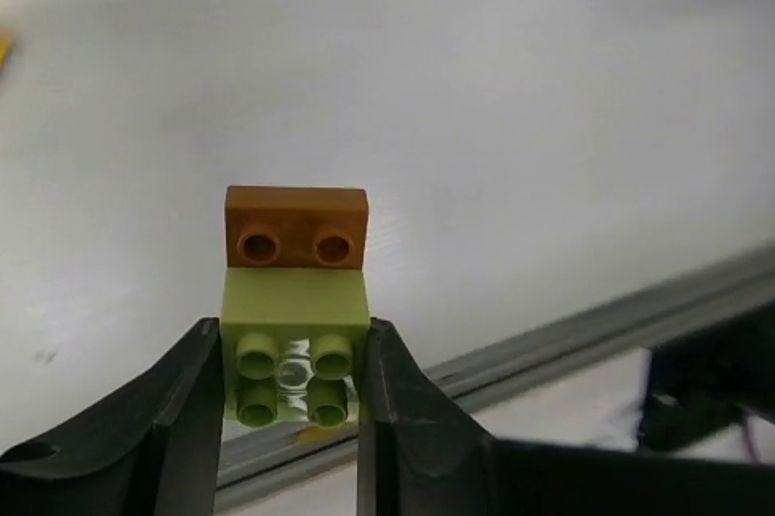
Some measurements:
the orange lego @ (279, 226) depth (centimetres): 14
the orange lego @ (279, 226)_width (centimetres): 2
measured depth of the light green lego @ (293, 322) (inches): 5
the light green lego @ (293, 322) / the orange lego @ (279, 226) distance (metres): 0.02
